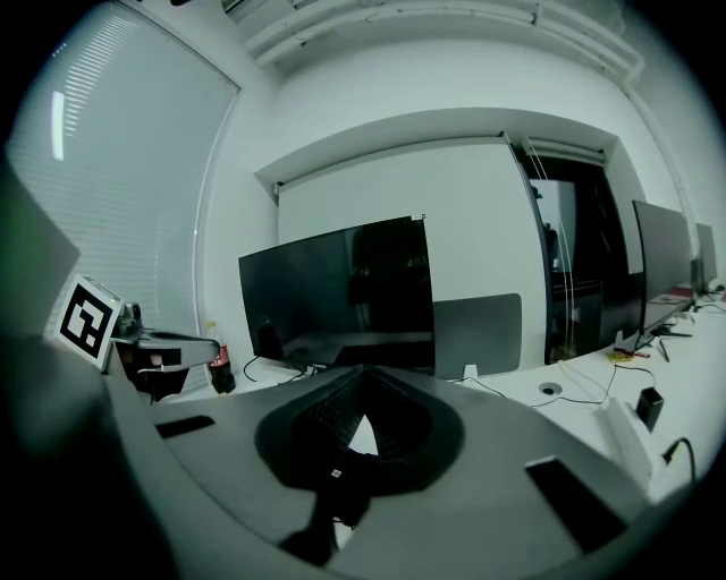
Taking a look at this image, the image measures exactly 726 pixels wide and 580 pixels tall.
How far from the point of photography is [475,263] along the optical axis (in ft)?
2.085

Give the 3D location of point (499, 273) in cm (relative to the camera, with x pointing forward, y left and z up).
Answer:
(60.2, -55.3, 5.0)

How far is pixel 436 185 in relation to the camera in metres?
0.688

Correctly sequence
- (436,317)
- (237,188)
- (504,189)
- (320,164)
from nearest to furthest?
(436,317) → (504,189) → (237,188) → (320,164)

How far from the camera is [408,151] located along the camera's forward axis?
729mm

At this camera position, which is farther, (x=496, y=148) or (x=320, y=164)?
(x=320, y=164)

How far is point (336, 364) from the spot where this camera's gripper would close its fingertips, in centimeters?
38.0

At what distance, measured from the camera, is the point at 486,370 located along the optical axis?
421mm

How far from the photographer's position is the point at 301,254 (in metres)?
0.460

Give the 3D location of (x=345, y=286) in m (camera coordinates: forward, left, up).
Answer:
(0.418, 0.047, -0.001)

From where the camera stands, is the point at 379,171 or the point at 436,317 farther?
the point at 379,171

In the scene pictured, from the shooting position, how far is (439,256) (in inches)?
26.97

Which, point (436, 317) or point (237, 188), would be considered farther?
point (237, 188)

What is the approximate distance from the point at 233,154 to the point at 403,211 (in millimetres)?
1000

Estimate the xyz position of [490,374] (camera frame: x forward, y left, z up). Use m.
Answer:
(0.416, -0.377, -0.266)

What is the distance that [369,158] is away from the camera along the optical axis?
795 mm

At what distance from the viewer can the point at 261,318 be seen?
544 millimetres

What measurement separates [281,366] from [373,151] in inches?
46.35

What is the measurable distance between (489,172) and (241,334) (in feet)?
4.607

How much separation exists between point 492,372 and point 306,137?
130.1 centimetres

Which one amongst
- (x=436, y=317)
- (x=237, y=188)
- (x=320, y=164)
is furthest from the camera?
(x=320, y=164)

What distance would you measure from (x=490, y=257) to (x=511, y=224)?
0.596ft

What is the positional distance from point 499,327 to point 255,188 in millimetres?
1342

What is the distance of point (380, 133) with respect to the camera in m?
0.685

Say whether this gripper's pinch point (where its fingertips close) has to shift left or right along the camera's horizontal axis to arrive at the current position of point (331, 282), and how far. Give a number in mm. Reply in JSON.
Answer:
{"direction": "left", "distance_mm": 76}

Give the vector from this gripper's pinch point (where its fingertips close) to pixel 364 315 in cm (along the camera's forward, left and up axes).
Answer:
(30.0, -0.7, -1.8)

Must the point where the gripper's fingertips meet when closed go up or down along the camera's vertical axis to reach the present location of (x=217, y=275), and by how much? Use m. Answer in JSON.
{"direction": "up", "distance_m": 0.098}
